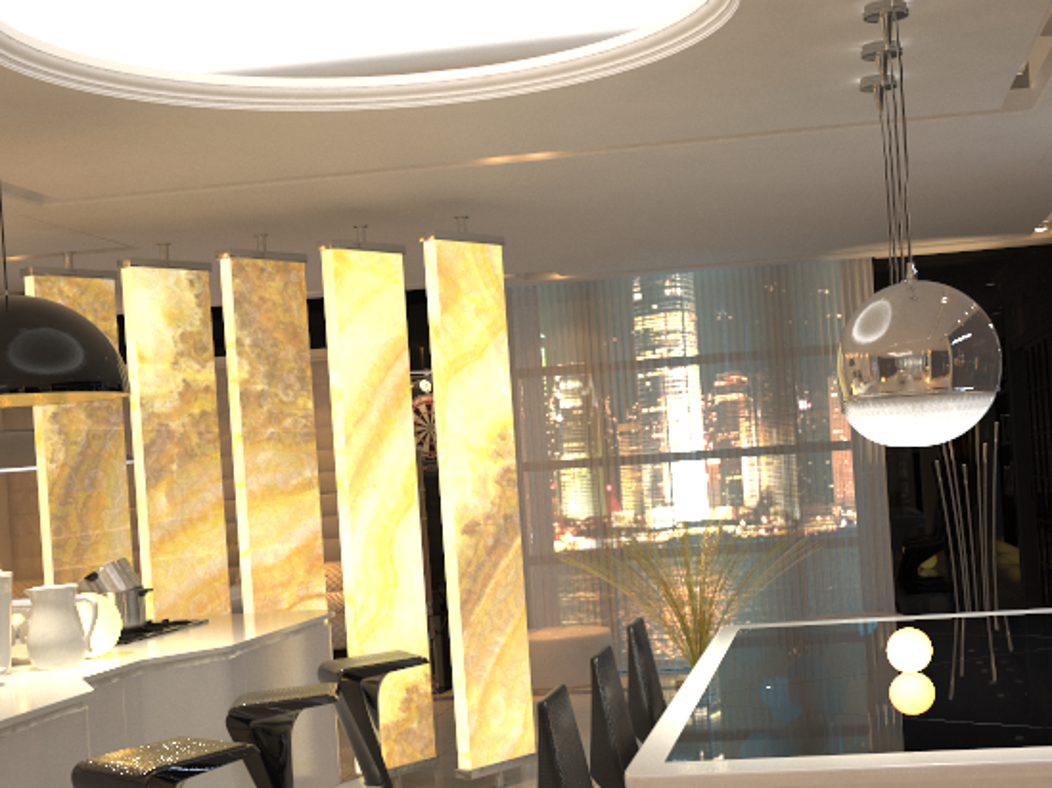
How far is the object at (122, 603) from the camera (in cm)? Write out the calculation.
Opposite edges: (77, 592), (151, 591)
Physical size ≈ 27.9 cm
Size in pixels = √((151 - 77)² + (592 - 591)²) = 74 px
Focal length ≈ 1700 px
Depth = focal length · physical size / size in pixels = 1700 · 27.9 / 74 = 640.9 cm
